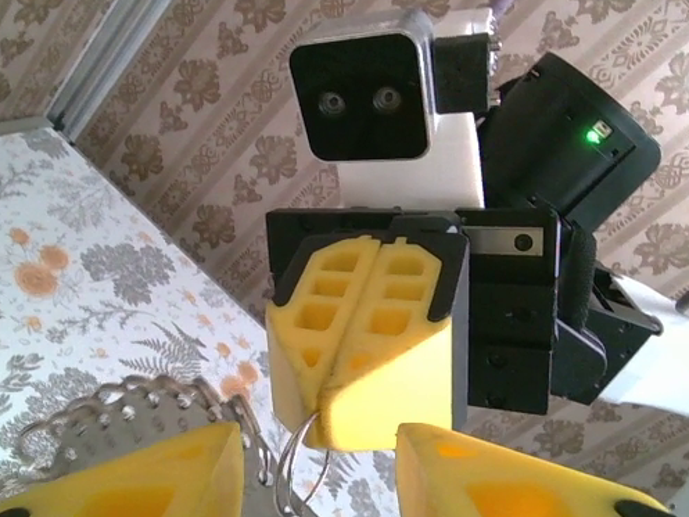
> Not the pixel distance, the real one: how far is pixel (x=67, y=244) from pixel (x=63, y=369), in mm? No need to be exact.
159
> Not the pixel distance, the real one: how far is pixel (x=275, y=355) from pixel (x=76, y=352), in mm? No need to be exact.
411
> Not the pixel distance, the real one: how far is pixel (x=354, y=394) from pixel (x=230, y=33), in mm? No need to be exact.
651
